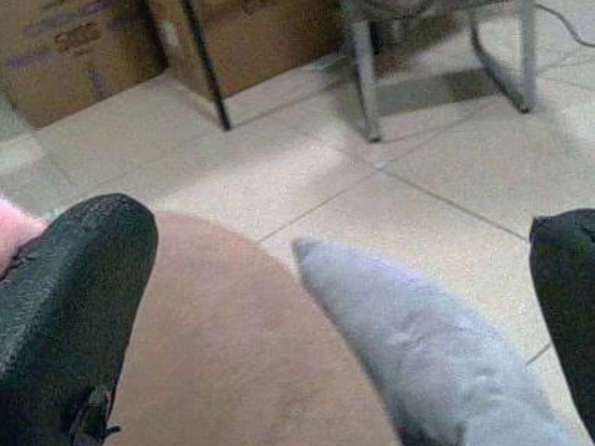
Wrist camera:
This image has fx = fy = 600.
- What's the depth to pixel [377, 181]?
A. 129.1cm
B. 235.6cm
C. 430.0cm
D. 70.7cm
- A. 129.1cm
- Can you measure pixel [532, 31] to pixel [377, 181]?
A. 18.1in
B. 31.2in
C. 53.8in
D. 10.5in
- A. 18.1in
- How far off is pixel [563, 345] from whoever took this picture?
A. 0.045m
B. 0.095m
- B. 0.095m
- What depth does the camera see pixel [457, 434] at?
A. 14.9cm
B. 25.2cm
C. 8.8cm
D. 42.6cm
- D. 42.6cm
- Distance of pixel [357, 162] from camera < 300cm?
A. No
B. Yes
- B. Yes
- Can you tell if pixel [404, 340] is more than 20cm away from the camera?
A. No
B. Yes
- B. Yes
